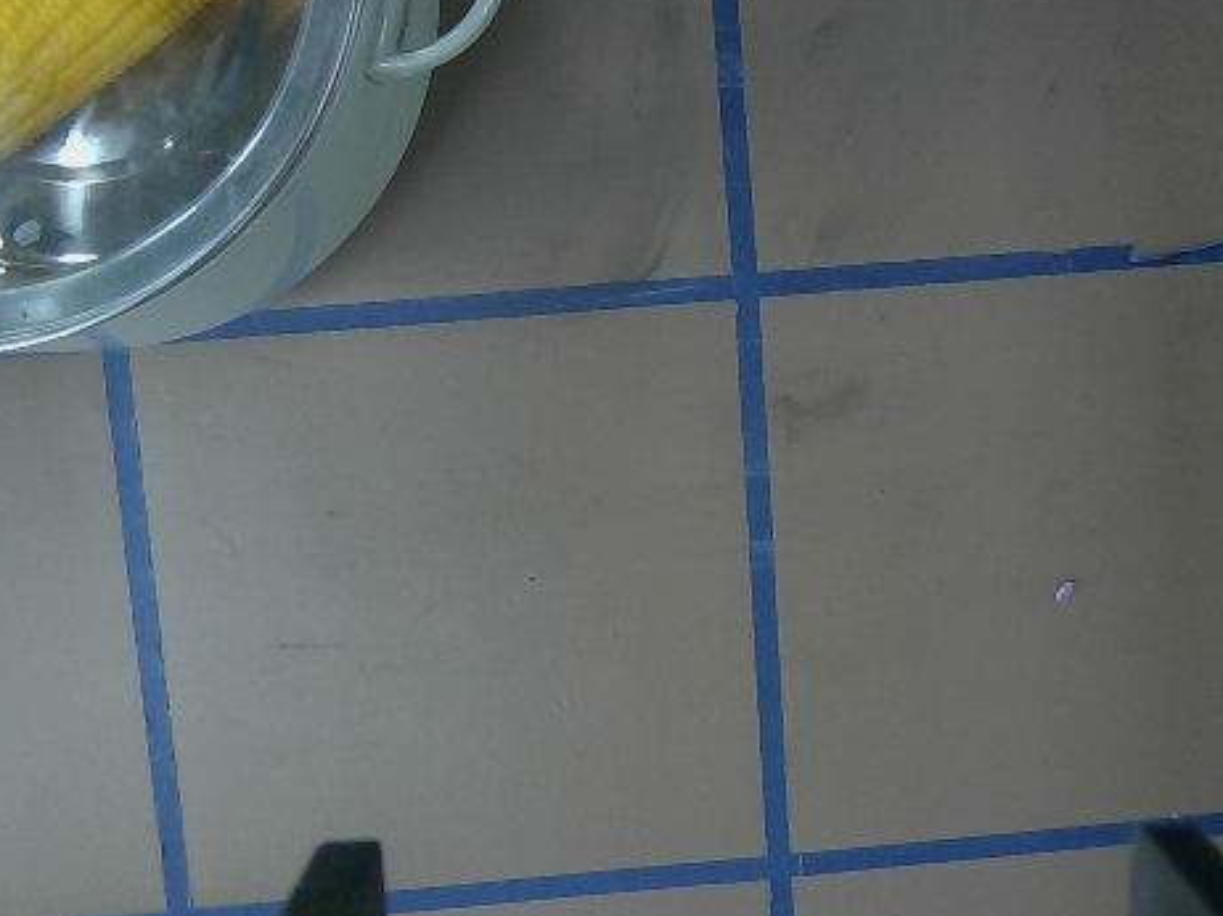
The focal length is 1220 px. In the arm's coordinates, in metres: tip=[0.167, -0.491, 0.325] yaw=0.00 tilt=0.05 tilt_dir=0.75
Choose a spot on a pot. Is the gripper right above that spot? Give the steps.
Pot: at (202, 221)
Where the gripper would land: (662, 503)
Offset right in the picture: about -0.129 m
Offset up in the picture: about 0.101 m
Picture right, in the arm's axes = (cos(yaw), sin(yaw)) = (cos(0.00), sin(0.00)) = (1.000, 0.000)
Picture up, in the arm's axes = (-sin(yaw), cos(yaw)) = (0.000, 1.000)
Move = offset right * picture right + offset up * picture up = -0.129 * (1.000, 0.000) + 0.101 * (0.000, 1.000) = (-0.129, 0.101) m
New position = tip + move = (0.167, -0.491) + (-0.129, 0.101) = (0.038, -0.390) m
Length of the move = sqrt((-0.129)^2 + 0.101^2) = 0.164 m
Lined up (within 0.02 m)? 0.164 >= 0.02, so no
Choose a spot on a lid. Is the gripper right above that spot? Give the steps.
Lid: at (43, 133)
Where the gripper would land: (662, 503)
Offset right in the picture: about -0.200 m
Offset up in the picture: about 0.135 m
Picture right, in the arm's axes = (cos(yaw), sin(yaw)) = (cos(0.00), sin(0.00)) = (1.000, 0.000)
Picture up, in the arm's axes = (-sin(yaw), cos(yaw)) = (0.000, 1.000)
Move = offset right * picture right + offset up * picture up = -0.200 * (1.000, 0.000) + 0.135 * (0.000, 1.000) = (-0.200, 0.135) m
New position = tip + move = (0.167, -0.491) + (-0.200, 0.135) = (-0.033, -0.356) m
Length of the move = sqrt((-0.200)^2 + 0.135^2) = 0.241 m
Lined up (within 0.02 m)? 0.241 >= 0.02, so no
